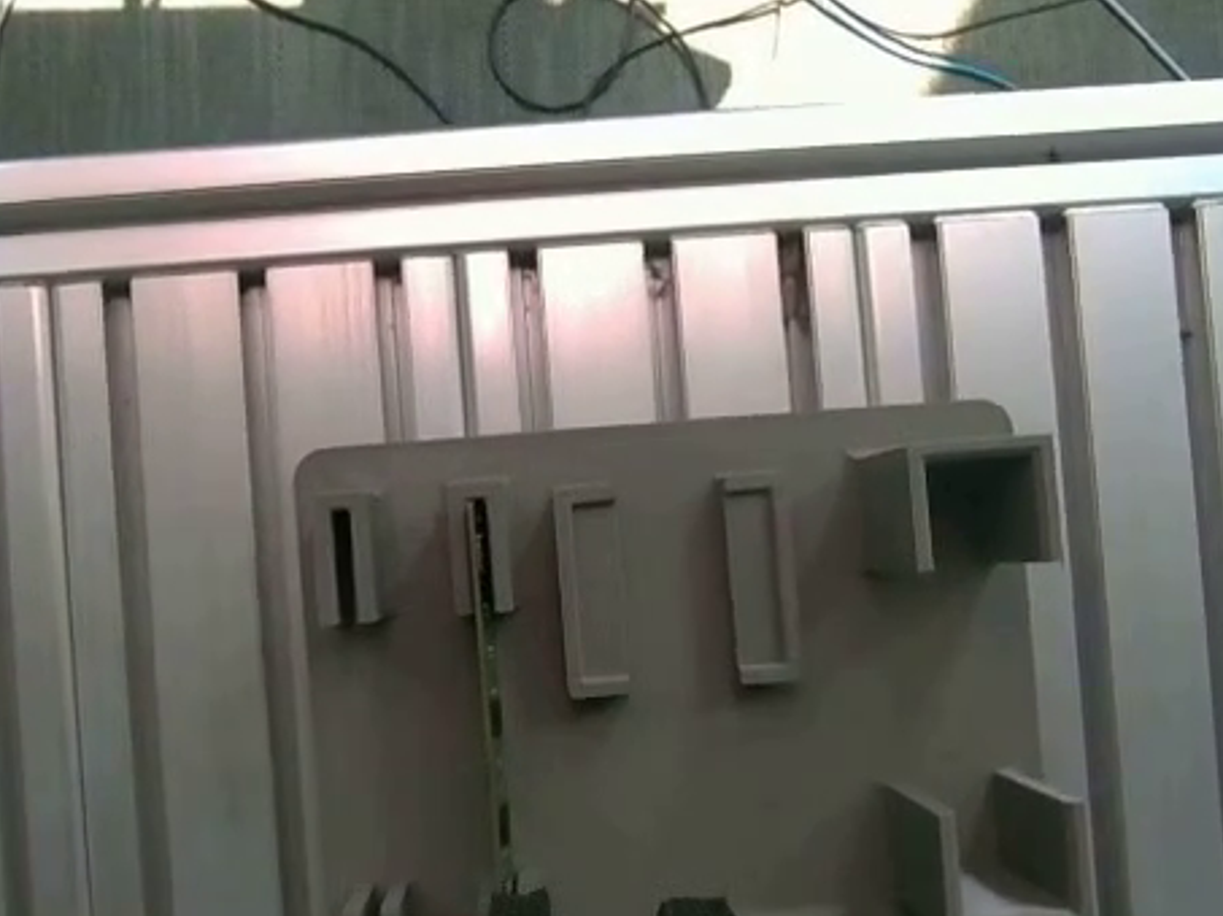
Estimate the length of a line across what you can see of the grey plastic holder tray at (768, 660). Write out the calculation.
Physical size ≈ 20.8 cm
Opposite edges: (309, 816), (1038, 762)
Apparent size = √((1038 − 309)² + (816 − 762)²) = 731 px
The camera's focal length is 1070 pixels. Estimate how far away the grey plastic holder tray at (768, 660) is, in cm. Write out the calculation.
Distance = focal length × physical size / apparent size = 1070 × 20.8 / 731 = 30.4 cm
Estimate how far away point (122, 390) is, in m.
0.314
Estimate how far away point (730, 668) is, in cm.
30.2
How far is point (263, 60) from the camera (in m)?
1.157
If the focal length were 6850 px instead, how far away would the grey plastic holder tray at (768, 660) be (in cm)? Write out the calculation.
Distance = focal length × physical size / apparent size = 6850 × 20.8 / 731 = 194.9 cm
